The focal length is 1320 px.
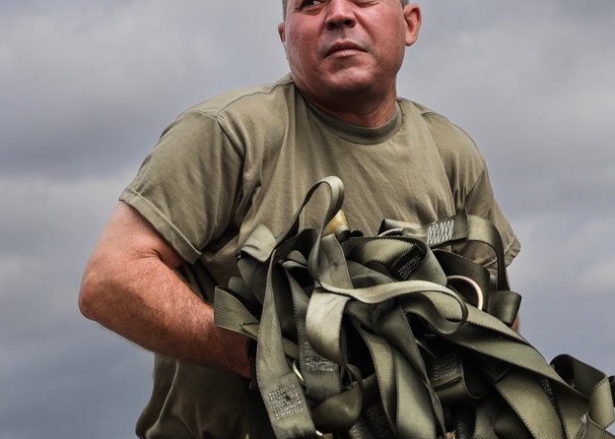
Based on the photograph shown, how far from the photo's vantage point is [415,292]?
8.78 feet

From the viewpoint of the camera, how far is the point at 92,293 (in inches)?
122

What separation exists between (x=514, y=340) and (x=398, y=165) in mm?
790

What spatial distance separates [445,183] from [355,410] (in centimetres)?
110

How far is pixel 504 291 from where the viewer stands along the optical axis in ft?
9.70

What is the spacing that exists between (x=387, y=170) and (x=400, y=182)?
0.15 ft

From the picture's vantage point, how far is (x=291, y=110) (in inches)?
134

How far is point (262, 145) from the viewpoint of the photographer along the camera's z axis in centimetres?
326

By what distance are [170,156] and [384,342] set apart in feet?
2.70

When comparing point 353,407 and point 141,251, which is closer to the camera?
point 353,407

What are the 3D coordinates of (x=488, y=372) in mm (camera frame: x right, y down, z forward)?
(376, 319, 2757)

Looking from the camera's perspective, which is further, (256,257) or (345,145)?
(345,145)

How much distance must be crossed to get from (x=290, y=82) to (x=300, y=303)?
988 millimetres

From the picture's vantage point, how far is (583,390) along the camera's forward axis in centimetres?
293

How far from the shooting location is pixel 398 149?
3.47m

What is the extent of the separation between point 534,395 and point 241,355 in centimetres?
64

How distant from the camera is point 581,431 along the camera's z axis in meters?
2.82

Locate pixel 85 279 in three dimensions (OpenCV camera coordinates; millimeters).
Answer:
(-526, 141, 3140)

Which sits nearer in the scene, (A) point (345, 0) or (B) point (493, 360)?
(B) point (493, 360)

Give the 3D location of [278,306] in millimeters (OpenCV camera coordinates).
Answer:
(-60, 181, 2757)

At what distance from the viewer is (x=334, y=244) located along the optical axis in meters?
2.78
